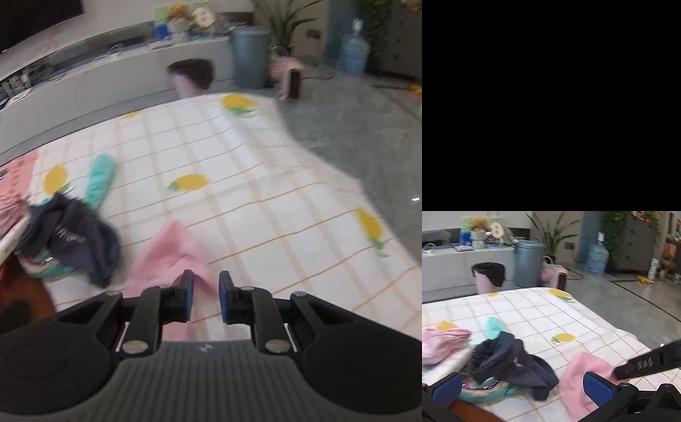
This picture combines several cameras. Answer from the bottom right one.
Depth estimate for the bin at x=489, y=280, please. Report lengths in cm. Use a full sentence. From where the picture was taken, the bin at x=489, y=280 is about 129.2 cm away.
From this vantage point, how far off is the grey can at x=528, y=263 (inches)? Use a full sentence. The distance between the lens and the grey can at x=528, y=263 is 63.7 in.
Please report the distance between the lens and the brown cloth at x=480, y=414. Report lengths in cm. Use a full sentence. From where the picture was taken, the brown cloth at x=480, y=414 is about 19.8 cm away.
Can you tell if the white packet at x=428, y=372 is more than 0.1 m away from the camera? Yes
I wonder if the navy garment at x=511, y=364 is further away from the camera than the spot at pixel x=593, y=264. No
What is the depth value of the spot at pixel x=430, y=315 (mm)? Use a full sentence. The range from the camera to the spot at pixel x=430, y=315 is 351 mm.
